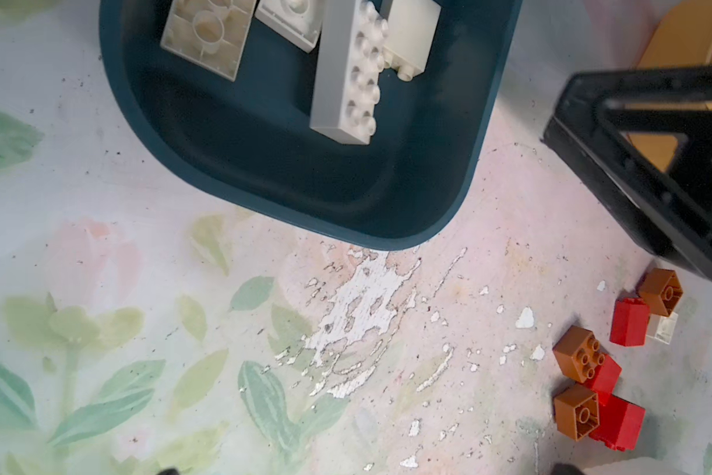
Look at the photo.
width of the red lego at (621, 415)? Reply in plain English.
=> Probably around 38 mm.
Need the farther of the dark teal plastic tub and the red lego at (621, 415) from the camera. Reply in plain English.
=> The red lego is more distant.
